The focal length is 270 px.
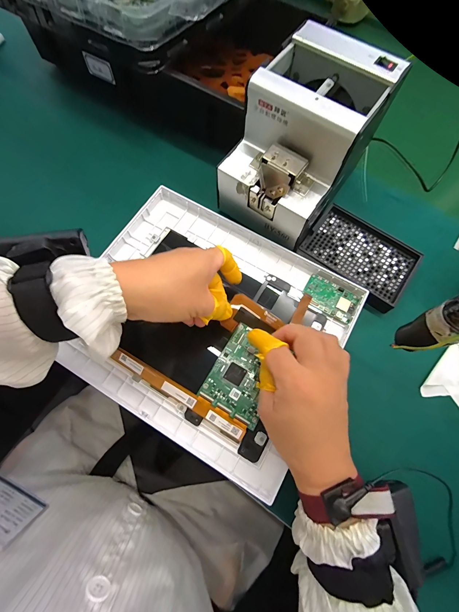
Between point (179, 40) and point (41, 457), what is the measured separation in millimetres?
621

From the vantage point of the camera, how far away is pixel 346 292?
337 mm

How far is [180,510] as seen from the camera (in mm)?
413

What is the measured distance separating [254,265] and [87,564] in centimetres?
33.2

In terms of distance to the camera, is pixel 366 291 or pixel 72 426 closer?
pixel 366 291

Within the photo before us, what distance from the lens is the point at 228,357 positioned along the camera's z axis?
304mm

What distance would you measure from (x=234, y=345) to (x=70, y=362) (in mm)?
185

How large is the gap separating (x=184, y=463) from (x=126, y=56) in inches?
25.26

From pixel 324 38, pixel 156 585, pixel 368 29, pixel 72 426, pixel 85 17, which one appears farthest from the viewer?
pixel 368 29

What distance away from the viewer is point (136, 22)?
33.1 centimetres

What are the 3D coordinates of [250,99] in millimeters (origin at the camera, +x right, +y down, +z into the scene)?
(21, -215, 285)

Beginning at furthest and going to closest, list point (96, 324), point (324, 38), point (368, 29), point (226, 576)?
point (368, 29), point (226, 576), point (324, 38), point (96, 324)

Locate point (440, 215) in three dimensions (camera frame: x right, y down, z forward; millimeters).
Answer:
(292, -125, 378)

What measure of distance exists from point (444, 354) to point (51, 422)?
59.0 centimetres

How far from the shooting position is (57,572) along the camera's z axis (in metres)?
0.212

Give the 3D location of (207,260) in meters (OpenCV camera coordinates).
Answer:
(-0.020, -0.040, 0.244)

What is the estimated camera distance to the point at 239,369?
30.0 cm

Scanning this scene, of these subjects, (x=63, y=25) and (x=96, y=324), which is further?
(x=63, y=25)

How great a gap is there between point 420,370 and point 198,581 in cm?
35.0

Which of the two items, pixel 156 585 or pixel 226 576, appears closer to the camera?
pixel 156 585

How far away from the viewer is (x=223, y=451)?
0.283 metres

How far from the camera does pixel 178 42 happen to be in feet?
1.187

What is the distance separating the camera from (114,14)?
32.5 cm
